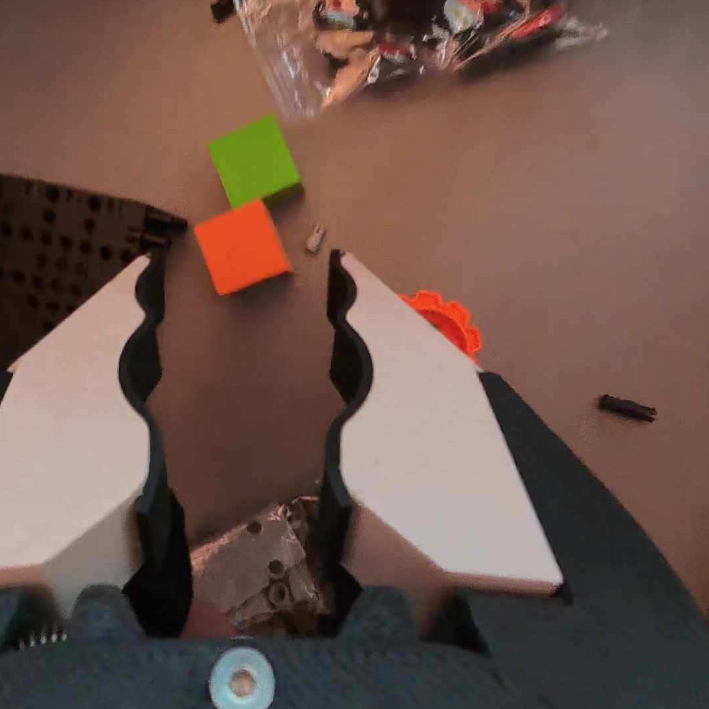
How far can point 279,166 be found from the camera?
0.174 metres

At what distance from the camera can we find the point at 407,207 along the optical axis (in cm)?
20.0

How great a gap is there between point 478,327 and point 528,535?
0.139 metres

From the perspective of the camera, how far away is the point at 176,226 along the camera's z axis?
0.632 feet

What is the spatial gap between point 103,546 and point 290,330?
0.475 ft

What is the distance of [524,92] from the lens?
7.72 inches

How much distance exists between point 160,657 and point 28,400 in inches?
1.90

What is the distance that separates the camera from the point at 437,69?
18.6cm

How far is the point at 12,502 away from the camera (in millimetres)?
64

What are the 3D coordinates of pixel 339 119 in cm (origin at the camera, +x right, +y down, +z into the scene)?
(-0.7, -8.8, 19.4)

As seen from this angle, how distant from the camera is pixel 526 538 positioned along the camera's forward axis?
0.241 ft

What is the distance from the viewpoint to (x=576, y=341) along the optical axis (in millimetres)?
209

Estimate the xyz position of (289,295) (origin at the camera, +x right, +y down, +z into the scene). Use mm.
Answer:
(-26, -24, 202)

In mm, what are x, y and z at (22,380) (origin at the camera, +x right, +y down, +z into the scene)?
(-56, 4, 81)

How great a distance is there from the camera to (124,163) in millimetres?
192
